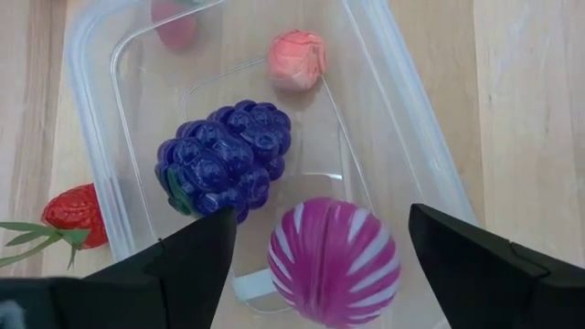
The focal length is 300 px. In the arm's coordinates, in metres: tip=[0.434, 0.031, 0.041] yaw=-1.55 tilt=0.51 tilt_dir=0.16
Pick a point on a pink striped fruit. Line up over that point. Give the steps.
Pink striped fruit: pixel (334, 265)
Going straight down, the gripper lands at: (322, 215)
Gap right in the image ≈ 0.004 m
Gap up in the image ≈ -0.018 m
Image right, in the arm's axes = (cos(yaw), sin(yaw)) = (cos(-1.55), sin(-1.55)) = (0.021, -1.000)
Image up, in the arm's axes = (-sin(yaw), cos(yaw)) = (1.000, 0.021)
Move = gap right × image right + gap up × image up = 0.004 × (0.021, -1.000) + (-0.018) × (1.000, 0.021) = (-0.018, -0.004) m
New position = tip + move = (0.434, 0.031) + (-0.018, -0.004) = (0.416, 0.027) m
Distance to move = √((-0.018)² + (-0.004)²) = 0.018 m
Lined up already (within 0.02 m)? 0.018 < 0.02, so yes
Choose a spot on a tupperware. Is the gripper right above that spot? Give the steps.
Tupperware: pixel (368, 158)
Going straight down, the gripper lands at: (322, 215)
Gap right in the image ≈ 0.026 m
Gap up in the image ≈ 0.028 m
Image right, in the arm's axes = (cos(yaw), sin(yaw)) = (cos(-1.55), sin(-1.55)) = (0.021, -1.000)
Image up, in the arm's axes = (-sin(yaw), cos(yaw)) = (1.000, 0.021)
Move = gap right × image right + gap up × image up = 0.026 × (0.021, -1.000) + 0.028 × (1.000, 0.021) = (0.029, -0.025) m
New position = tip + move = (0.434, 0.031) + (0.029, -0.025) = (0.463, 0.006) m
Distance to move = √(0.029² + (-0.025)²) = 0.038 m
Lined up (within 0.02 m)? 0.038 ≥ 0.02, so no
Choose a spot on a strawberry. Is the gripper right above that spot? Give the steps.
Strawberry: pixel (71, 219)
Going straight down, the gripper lands at: (322, 215)
Gap right in the image ≈ -0.110 m
Gap up in the image ≈ -0.003 m
Image right, in the arm's axes = (cos(yaw), sin(yaw)) = (cos(-1.55), sin(-1.55)) = (0.021, -1.000)
Image up, in the arm's axes = (-sin(yaw), cos(yaw)) = (1.000, 0.021)
Move = gap right × image right + gap up × image up = -0.110 × (0.021, -1.000) + (-0.003) × (1.000, 0.021) = (-0.005, 0.110) m
New position = tip + move = (0.434, 0.031) + (-0.005, 0.110) = (0.429, 0.141) m
Distance to move = √((-0.005)² + 0.110²) = 0.110 m
Lined up (within 0.02 m)? 0.110 ≥ 0.02, so no
